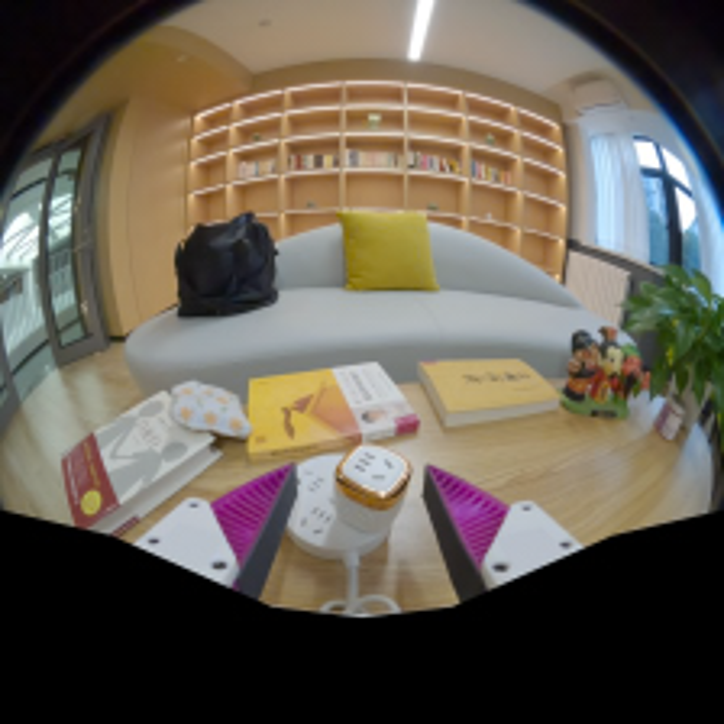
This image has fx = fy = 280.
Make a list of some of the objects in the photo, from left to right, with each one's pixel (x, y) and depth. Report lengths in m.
1. white power strip: [192, 538], 0.069 m
2. white patterned pouch: [198, 405], 0.268 m
3. black bag: [224, 269], 0.760 m
4. wooden bookshelf: [295, 156], 2.080 m
5. white power strip: [315, 525], 0.190 m
6. yellow book: [347, 405], 0.348 m
7. white power strip: [370, 470], 0.172 m
8. yellow pillow: [383, 250], 1.091 m
9. yellow book: [457, 389], 0.369 m
10. gray sofa: [489, 302], 1.074 m
11. white power strip: [528, 538], 0.072 m

